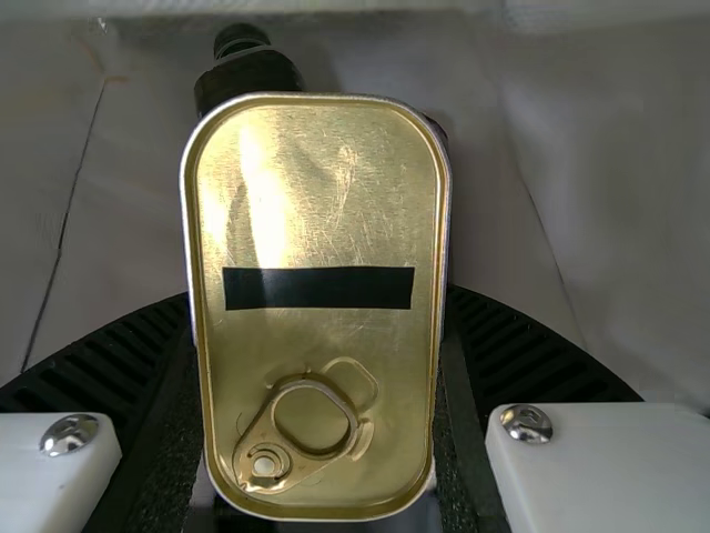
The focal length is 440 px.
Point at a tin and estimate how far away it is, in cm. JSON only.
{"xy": [323, 222], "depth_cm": 9.0}
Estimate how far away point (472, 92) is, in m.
0.286
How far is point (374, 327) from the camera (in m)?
0.094
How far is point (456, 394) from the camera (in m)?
0.078
